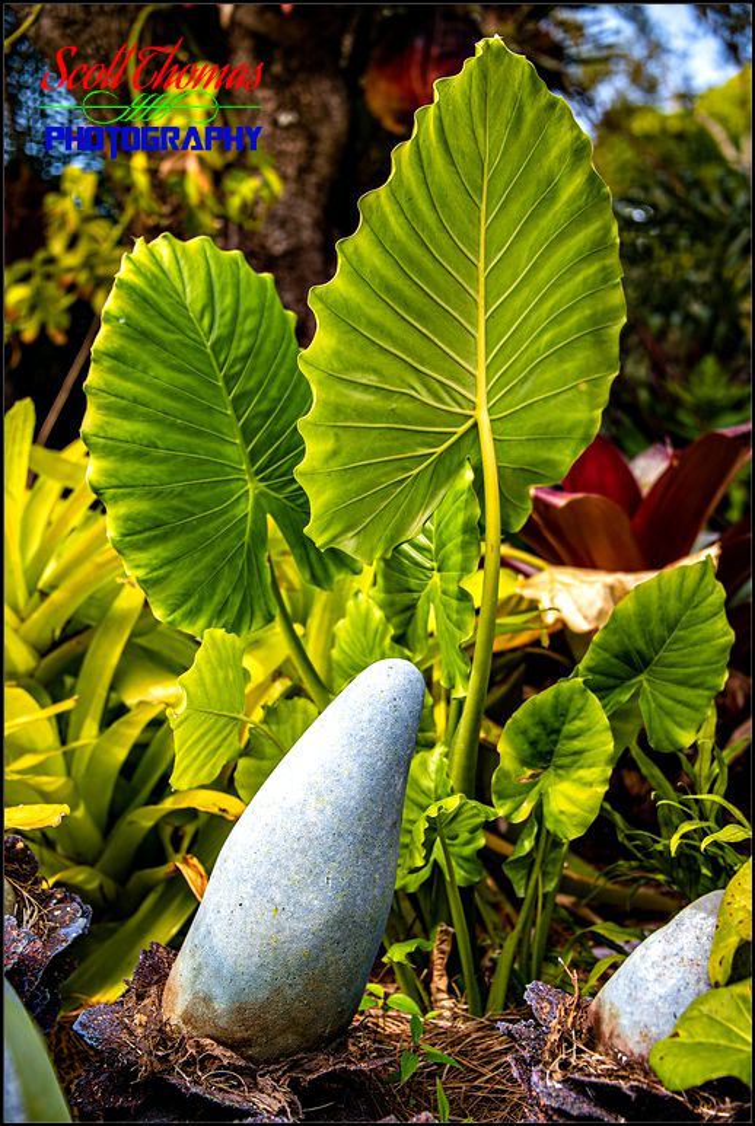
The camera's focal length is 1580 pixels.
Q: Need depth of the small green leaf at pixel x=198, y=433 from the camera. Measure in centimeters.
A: 139.5 centimeters.
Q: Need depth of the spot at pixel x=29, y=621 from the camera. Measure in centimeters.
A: 181.3 centimeters.
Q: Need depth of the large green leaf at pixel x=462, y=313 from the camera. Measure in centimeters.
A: 131.5 centimeters.
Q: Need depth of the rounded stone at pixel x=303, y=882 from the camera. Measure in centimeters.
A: 121.0 centimeters.
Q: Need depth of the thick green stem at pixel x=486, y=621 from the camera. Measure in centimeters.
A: 132.2 centimeters.
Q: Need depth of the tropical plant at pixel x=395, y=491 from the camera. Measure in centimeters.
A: 137.2 centimeters.
